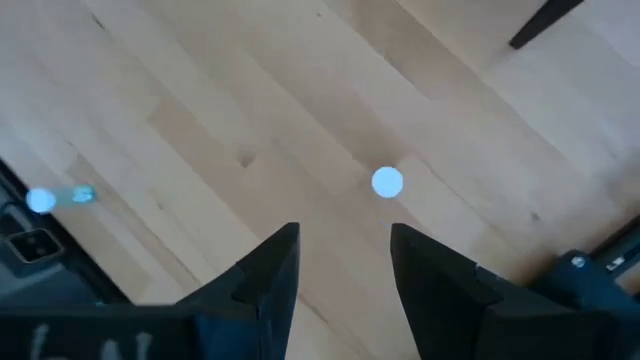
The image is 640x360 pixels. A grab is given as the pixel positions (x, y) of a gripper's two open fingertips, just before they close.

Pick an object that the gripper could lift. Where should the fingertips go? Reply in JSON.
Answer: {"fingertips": [[62, 176], [69, 216]]}

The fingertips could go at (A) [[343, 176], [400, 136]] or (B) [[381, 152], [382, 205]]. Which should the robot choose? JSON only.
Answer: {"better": "B", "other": "slips"}

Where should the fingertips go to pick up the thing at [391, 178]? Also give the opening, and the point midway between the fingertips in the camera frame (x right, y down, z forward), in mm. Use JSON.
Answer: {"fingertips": [[362, 185], [411, 173]], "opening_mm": 46, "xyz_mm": [65, 0, 305]}

